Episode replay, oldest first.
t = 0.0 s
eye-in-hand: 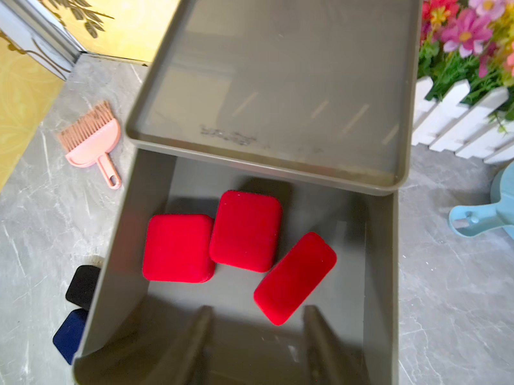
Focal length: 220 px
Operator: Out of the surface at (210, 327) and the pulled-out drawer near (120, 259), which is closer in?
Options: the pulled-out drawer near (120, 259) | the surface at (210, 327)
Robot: the surface at (210, 327)
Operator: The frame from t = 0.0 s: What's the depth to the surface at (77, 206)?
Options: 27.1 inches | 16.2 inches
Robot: 16.2 inches
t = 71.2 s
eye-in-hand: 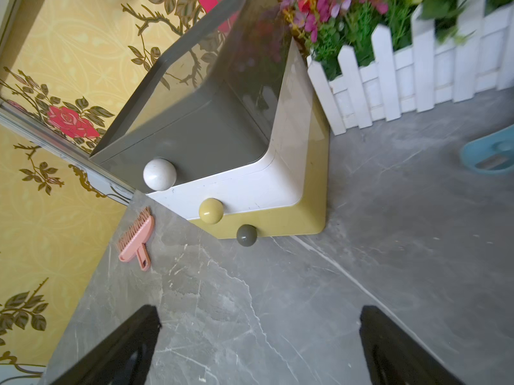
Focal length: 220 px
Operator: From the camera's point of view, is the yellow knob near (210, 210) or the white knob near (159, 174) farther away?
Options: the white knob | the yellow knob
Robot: the yellow knob
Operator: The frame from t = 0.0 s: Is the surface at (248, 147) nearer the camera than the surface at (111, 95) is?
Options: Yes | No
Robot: Yes
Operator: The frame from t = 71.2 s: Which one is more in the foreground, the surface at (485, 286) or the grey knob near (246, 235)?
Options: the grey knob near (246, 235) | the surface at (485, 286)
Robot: the surface at (485, 286)
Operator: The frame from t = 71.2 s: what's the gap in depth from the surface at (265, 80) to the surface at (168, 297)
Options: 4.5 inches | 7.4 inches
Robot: 7.4 inches
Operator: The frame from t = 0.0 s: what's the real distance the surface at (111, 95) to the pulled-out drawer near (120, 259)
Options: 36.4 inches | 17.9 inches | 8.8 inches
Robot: 17.9 inches
